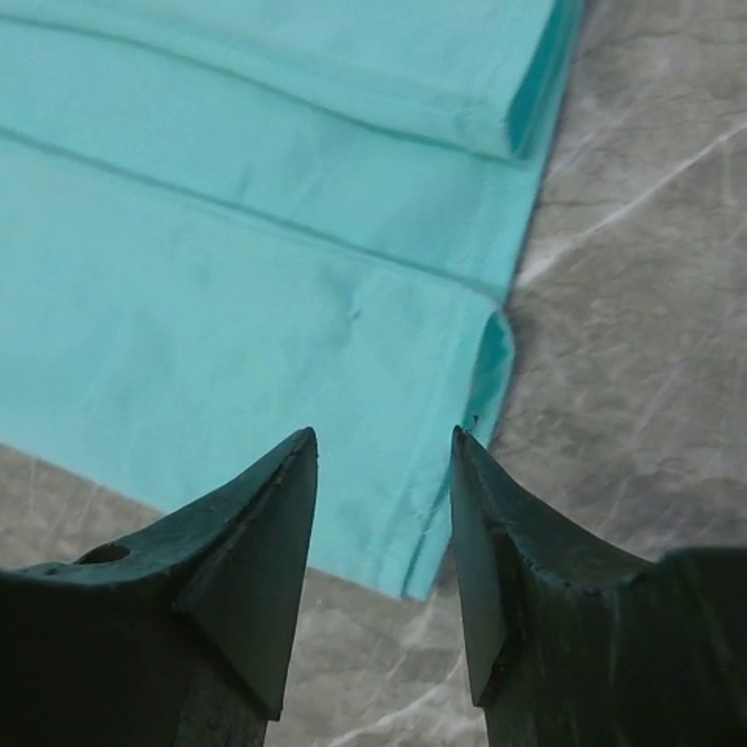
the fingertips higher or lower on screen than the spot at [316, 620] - higher
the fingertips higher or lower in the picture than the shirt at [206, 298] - lower
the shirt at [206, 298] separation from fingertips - 115 millimetres
